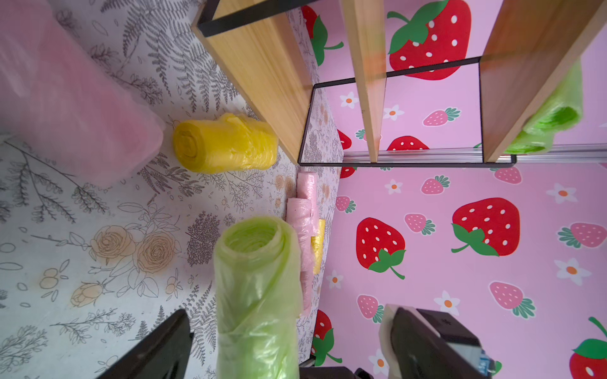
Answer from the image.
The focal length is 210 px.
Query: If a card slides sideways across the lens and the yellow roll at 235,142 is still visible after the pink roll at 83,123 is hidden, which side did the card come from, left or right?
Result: Left
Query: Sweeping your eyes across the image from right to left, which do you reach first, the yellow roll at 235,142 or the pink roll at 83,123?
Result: The yellow roll
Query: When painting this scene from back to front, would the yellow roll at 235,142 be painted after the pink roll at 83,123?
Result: No
